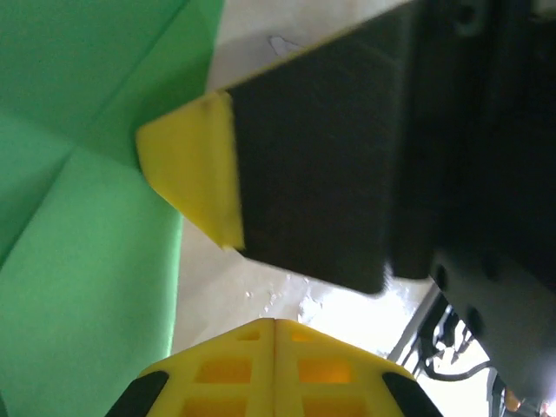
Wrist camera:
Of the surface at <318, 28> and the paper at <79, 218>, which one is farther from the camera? Depth comparison of the paper at <79, 218> and the surface at <318, 28>: the farther is the surface at <318, 28>.
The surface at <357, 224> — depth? The depth of the surface at <357, 224> is 7.0 cm.
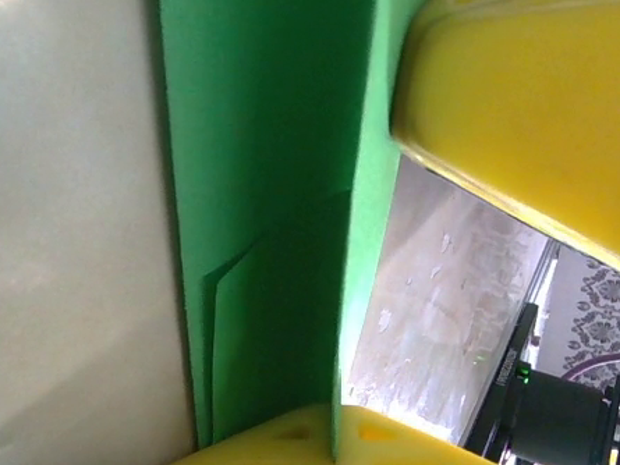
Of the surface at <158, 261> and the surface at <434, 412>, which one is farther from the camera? Depth comparison of the surface at <434, 412> and the surface at <158, 261>: the farther is the surface at <434, 412>.
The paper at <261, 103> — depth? The depth of the paper at <261, 103> is 6.1 cm.
